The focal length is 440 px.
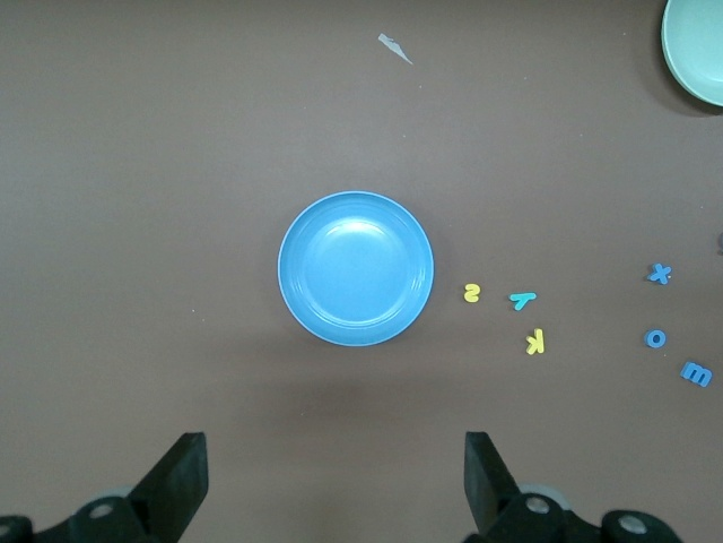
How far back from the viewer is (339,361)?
1.942ft

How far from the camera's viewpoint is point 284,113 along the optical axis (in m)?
0.562

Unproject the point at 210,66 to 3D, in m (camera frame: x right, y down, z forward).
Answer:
(-0.197, -0.269, 0.556)

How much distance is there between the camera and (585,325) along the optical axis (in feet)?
1.942

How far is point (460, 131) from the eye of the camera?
567 mm

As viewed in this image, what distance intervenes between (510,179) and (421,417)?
341 millimetres

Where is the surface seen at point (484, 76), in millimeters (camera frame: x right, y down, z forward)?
(153, -258, 561)

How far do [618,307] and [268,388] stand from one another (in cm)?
48.8

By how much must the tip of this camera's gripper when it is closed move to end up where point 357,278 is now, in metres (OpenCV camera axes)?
(0.000, -0.059, 0.411)

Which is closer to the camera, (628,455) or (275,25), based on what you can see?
(275,25)

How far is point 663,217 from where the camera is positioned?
0.580m

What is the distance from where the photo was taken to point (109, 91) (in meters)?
0.557

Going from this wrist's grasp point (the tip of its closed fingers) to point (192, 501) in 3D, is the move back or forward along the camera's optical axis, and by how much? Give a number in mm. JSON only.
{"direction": "back", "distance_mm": 26}

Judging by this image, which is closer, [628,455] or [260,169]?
[260,169]

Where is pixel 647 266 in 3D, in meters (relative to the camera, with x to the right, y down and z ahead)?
(0.382, -0.014, 0.586)

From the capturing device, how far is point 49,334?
58.4cm

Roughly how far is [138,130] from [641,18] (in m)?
0.663

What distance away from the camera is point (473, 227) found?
0.578m

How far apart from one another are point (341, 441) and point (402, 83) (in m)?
0.484

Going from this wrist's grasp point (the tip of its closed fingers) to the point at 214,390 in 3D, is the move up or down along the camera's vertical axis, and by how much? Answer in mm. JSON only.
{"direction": "down", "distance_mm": 93}

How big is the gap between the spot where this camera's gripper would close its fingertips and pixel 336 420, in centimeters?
45.6

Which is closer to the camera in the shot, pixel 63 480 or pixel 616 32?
pixel 616 32

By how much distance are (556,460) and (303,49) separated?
650 millimetres

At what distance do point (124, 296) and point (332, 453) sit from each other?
0.351 metres

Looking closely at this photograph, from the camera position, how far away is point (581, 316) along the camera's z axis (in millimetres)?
591
